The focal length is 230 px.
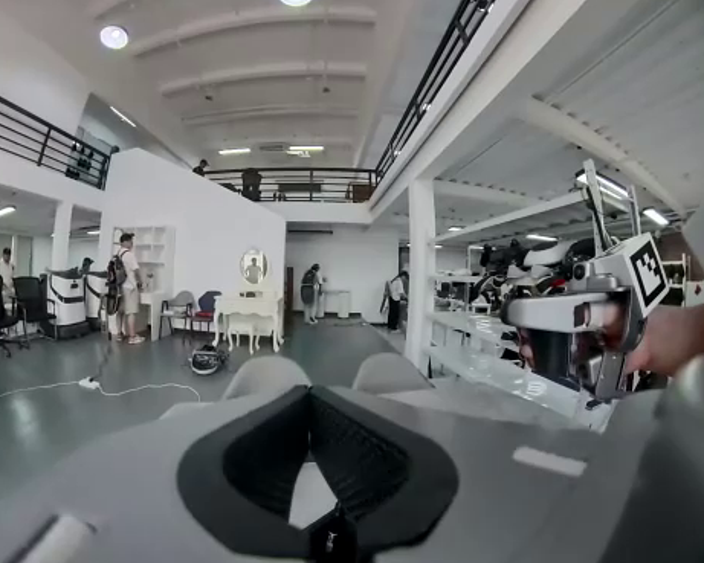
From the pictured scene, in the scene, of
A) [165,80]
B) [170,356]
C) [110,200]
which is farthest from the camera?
[165,80]

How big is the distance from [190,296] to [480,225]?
163.93 inches

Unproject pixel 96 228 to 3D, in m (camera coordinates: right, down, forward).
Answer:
(-6.138, -1.303, 3.429)

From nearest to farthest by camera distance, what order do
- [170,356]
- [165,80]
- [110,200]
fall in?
[170,356] → [110,200] → [165,80]

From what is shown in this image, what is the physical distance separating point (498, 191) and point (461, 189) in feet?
2.597

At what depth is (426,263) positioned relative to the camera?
290.9 cm

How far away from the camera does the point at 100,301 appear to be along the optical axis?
248.8cm

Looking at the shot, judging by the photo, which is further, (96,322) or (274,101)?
(274,101)

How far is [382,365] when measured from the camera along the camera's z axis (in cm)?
105.2

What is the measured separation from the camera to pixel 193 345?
2923 mm

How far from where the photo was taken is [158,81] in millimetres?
3541

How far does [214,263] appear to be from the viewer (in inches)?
135.72

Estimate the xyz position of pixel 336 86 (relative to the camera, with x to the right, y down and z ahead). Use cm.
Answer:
(-19.8, -529.5, 508.5)

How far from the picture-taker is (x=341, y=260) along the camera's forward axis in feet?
19.770

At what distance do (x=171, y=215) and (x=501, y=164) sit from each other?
210.26 inches

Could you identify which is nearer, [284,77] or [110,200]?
[110,200]

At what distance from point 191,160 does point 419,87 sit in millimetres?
7609

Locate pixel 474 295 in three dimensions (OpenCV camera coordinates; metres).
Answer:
(1.577, 0.180, 2.884)

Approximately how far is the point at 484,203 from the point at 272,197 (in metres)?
4.788

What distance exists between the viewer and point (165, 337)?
299.9cm

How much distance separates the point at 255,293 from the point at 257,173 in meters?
3.660

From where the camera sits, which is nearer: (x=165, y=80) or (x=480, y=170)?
(x=480, y=170)

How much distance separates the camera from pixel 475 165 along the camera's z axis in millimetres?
2891
